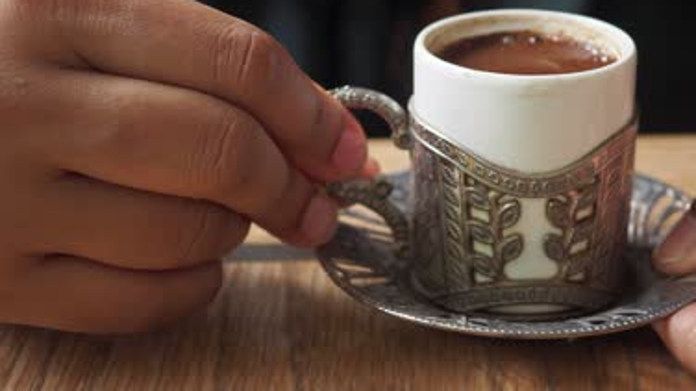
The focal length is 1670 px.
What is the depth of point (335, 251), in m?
0.466
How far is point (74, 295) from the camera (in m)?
0.423
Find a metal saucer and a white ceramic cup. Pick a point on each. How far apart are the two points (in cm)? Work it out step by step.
Metal saucer: pixel (398, 301), depth ~ 43.9 cm
White ceramic cup: pixel (513, 169), depth ~ 42.3 cm
Difference in the image plane ~ 4.5 cm
Depth difference = 43.9 - 42.3 = 1.6 cm
Total distance = sqrt(difference in the image plane**2 + depth difference**2) = sqrt(4.5**2 + 1.6**2) = 4.8 cm
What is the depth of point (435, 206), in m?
0.442
